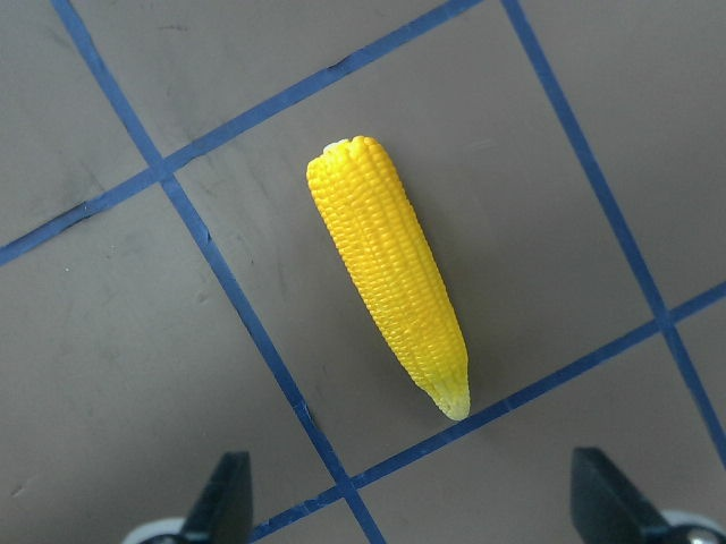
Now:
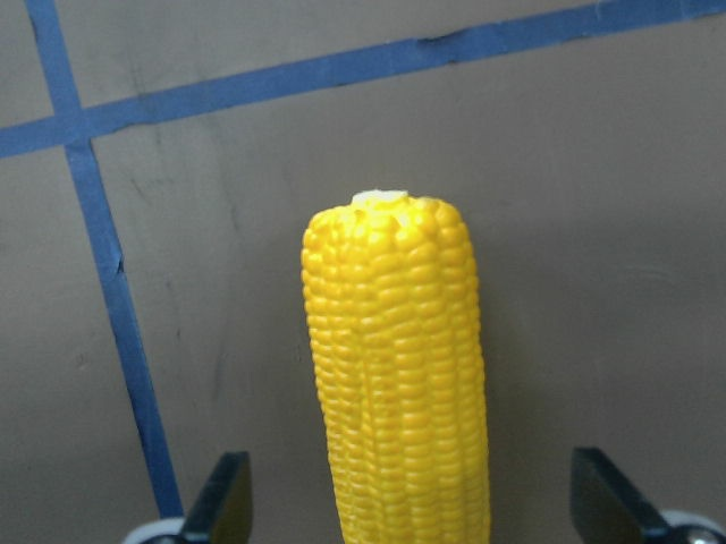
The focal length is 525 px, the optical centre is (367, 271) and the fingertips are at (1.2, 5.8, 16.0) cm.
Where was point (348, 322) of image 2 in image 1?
[342, 201]
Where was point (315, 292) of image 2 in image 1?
[322, 197]
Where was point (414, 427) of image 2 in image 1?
[388, 239]
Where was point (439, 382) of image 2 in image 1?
[392, 215]
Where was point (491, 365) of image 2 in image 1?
[422, 218]
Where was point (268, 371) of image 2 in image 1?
[308, 265]
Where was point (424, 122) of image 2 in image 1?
[345, 107]
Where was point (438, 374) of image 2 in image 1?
[390, 211]
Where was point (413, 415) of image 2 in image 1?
[386, 234]
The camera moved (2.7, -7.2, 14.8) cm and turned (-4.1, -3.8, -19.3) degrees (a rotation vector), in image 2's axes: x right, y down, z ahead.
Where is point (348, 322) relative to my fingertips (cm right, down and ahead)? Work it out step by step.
Same point in image 1: (342, 201)
Lens distortion: small
Corrected for the turn = (342, 201) rotated by (4.1, 3.8, 19.3) degrees = (407, 164)
Shift in y = 164 - 322 = -158 px
Pixels from centre = 164 - 271 = -107 px
Depth = (focal length * move down - pixels from centre * move ahead) / shift = (525 * (-7.2) - (-107) * 14.8) / (-158) = (-3780 - (-1583.6)) / (-158) = -2196.4 / (-158) = 13.9 cm
Right of the camera = (x - centre x) * depth / focal length = (348 - 367) * 13.9 / 525 = -0.5 cm
Down from the camera = (y - centre y) * depth / focal length = (322 - 271) * 13.9 / 525 = 1.4 cm
Offset = (right, down, depth) - fingertips = (-0.5, 1.4, 13.9) - (1.2, 5.8, 16.0) = (-1.7, -4.4, -2.1) cm
Would closing now pinch that exact spot? no
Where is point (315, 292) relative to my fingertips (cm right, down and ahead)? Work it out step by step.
Same point in image 1: (322, 197)
Lens distortion: small
Corrected for the turn = (322, 197) rotated by (4.1, 3.8, 19.3) degrees = (390, 154)
Shift in y = 154 - 292 = -138 px
Pixels from centre = 154 - 271 = -117 px
Depth = (focal length * move down - pixels from centre * move ahead) / shift = (525 * (-7.2) - (-117) * 14.8) / (-138) = (-3780 - (-1731.6)) / (-138) = -2048.4 / (-138) = 14.8 cm
Right of the camera = (x - centre x) * depth / focal length = (315 - 367) * 14.8 / 525 = -1.5 cm
Down from the camera = (y - centre y) * depth / focal length = (292 - 271) * 14.8 / 525 = 0.6 cm
Offset = (right, down, depth) - fingertips = (-1.5, 0.6, 14.8) - (1.2, 5.8, 16.0) = (-2.7, -5.2, -1.2) cm
Would closing now pinch that exact spot? no
